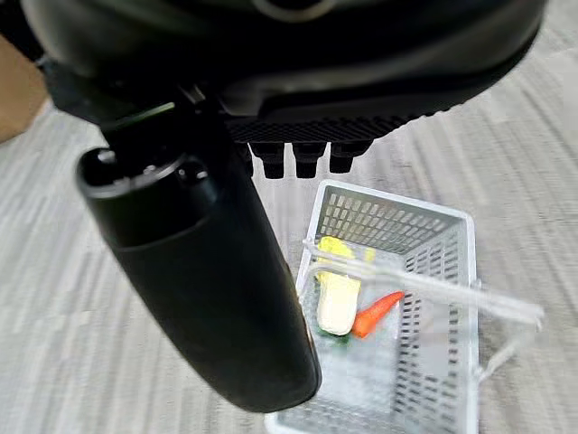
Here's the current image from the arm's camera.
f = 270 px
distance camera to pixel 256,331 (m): 0.08
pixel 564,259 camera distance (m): 0.62
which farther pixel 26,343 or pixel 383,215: pixel 26,343
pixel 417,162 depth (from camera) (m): 0.83
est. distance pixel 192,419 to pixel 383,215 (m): 0.60
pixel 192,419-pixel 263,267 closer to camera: pixel 263,267
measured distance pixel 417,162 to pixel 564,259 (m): 0.42
